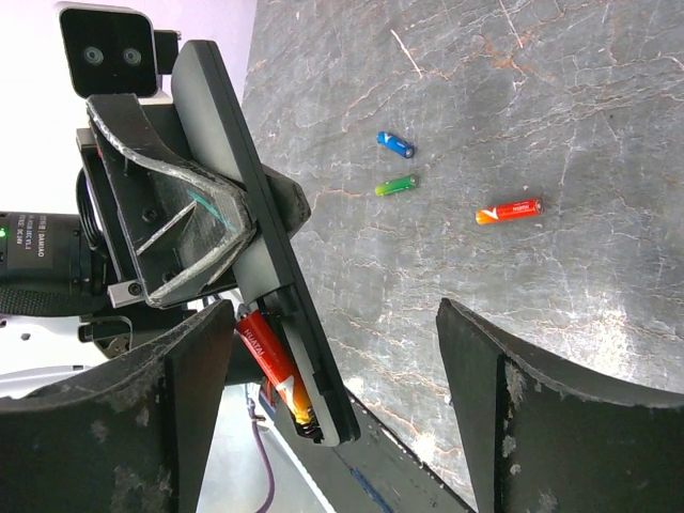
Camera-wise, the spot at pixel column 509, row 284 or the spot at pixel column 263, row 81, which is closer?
spot at pixel column 509, row 284
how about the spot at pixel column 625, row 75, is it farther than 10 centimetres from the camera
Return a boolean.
True
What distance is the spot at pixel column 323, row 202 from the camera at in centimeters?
45
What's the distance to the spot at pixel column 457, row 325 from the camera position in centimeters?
12
